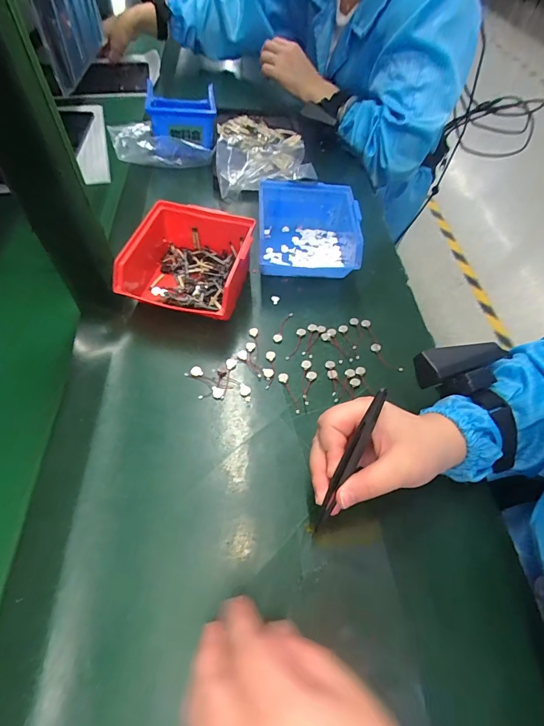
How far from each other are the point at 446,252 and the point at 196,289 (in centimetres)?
137.1

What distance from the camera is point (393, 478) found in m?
0.26

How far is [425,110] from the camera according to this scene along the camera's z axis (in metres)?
0.54

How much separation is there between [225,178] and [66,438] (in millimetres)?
416

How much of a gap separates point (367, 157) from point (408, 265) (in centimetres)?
94.6

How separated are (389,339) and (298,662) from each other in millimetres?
316

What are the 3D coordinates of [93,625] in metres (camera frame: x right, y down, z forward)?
(-0.123, 0.180, 0.253)

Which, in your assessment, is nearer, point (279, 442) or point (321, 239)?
point (279, 442)

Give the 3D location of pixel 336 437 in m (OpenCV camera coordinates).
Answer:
(0.047, 0.054, 0.269)

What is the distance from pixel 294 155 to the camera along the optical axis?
59.3 centimetres

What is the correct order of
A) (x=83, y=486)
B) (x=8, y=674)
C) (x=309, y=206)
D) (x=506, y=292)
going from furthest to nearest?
(x=506, y=292), (x=309, y=206), (x=83, y=486), (x=8, y=674)

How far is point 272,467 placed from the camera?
1.078ft

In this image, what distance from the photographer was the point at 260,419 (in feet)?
1.16

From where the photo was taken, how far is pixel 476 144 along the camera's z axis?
68.1 cm

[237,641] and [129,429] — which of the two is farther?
[129,429]

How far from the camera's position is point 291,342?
1.343ft

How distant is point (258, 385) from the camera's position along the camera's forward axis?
0.37 m

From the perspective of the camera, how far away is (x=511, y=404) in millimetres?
307

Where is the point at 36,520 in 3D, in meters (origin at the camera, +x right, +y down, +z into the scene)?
(-0.184, 0.123, 0.289)

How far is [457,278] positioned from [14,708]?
1.47 metres

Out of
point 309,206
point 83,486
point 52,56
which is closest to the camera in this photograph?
point 83,486

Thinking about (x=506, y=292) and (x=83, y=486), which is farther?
(x=506, y=292)

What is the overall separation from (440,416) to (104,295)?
33.2 centimetres
